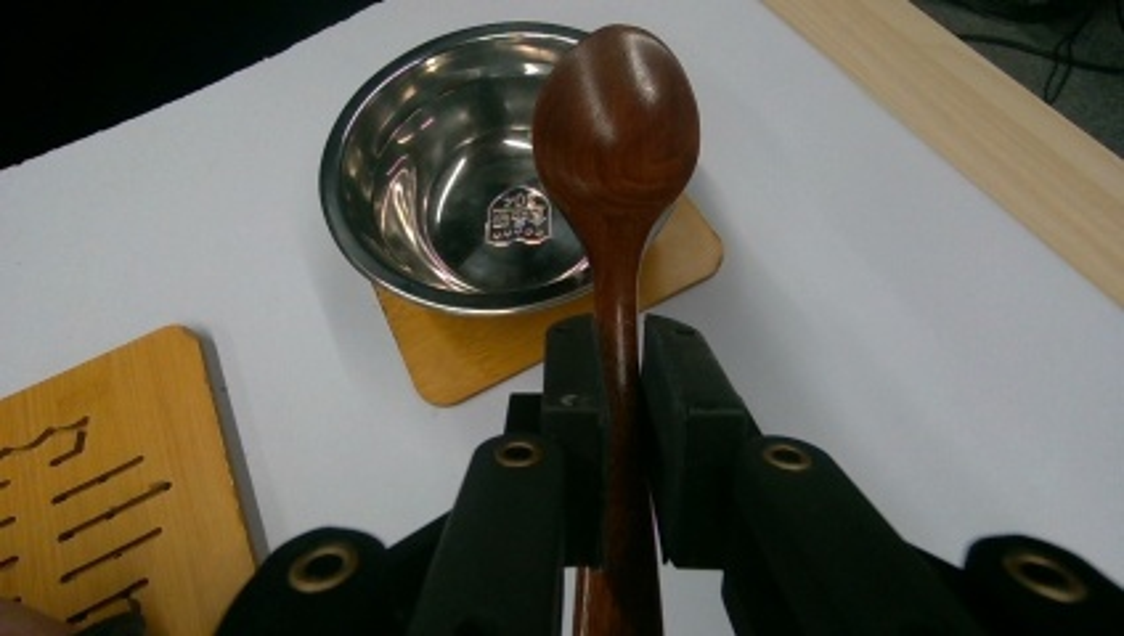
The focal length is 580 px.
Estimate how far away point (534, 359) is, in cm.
23.0
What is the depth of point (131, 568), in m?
0.203
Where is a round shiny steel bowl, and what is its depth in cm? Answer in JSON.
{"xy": [451, 231], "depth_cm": 25.7}
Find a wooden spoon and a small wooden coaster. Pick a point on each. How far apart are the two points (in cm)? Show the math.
Wooden spoon: pixel (613, 128), depth ≈ 11.9 cm
Small wooden coaster: pixel (123, 528), depth ≈ 20.9 cm
Offset across the image ≈ 20.7 cm
Depth offset = 20.9 - 11.9 = 9.0 cm
Straight-line distance = sqrt(offset across the image^2 + depth offset^2) = sqrt(20.7^2 + 9.0^2) = 22.6 cm
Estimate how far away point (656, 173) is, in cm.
12.1
